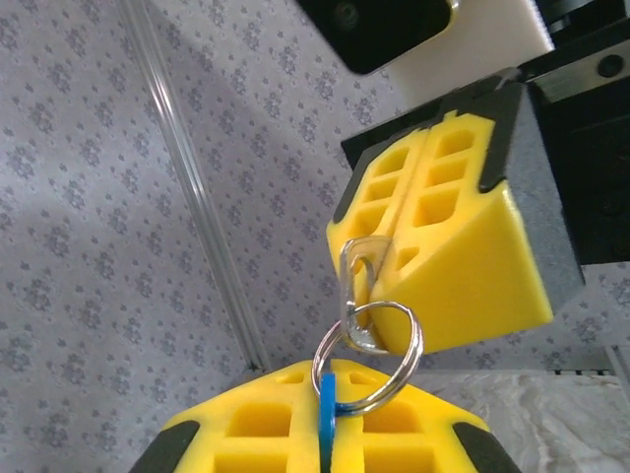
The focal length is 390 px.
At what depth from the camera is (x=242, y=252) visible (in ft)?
2.950

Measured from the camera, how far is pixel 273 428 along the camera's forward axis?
73mm

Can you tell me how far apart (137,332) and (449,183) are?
747 millimetres

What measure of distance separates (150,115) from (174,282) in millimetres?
355

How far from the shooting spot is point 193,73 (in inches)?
31.51

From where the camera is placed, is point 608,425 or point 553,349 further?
point 553,349

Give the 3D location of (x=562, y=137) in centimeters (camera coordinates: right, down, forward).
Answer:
(7.4, -3.0, 11.7)

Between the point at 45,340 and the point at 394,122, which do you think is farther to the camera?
the point at 45,340

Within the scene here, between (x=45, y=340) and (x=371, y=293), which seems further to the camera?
(x=45, y=340)

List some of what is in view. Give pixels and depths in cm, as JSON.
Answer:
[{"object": "silver key", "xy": [357, 286], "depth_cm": 8.7}, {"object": "blue key", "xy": [326, 419], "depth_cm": 6.5}]

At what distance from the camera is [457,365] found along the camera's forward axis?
0.771m

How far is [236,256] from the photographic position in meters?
0.909

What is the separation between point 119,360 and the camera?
67.4 centimetres

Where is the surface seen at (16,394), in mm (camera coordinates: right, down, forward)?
(-425, 220, 535)

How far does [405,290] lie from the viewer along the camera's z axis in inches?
3.12

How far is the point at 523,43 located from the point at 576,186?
48mm

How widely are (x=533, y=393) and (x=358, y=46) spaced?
642mm

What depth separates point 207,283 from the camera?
0.889 metres
